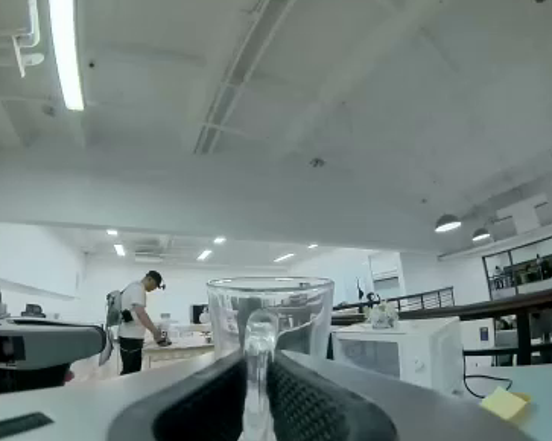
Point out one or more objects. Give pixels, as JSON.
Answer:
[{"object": "cup", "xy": [271, 307]}, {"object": "handle", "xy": [257, 411]}]

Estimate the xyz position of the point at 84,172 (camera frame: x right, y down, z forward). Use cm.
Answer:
(-252.5, -67.2, 247.8)

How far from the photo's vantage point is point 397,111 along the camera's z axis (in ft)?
10.041

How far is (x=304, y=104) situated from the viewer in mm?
2901

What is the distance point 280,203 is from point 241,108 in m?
1.603

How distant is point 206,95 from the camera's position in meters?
2.342

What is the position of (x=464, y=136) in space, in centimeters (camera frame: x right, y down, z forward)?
(342.0, -156.9, 342.7)

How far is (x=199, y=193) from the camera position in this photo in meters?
3.192

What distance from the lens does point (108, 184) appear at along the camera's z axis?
260.8 cm

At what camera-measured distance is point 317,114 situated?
10.043 feet

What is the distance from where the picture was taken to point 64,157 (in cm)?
238.1

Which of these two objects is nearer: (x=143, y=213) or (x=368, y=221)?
(x=143, y=213)

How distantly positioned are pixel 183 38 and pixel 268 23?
820 mm

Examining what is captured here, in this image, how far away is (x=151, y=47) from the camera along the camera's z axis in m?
1.810

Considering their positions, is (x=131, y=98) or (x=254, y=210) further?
(x=254, y=210)

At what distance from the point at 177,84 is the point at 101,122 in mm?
1241

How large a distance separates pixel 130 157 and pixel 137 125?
0.455 meters

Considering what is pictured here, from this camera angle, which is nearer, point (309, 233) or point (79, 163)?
point (79, 163)
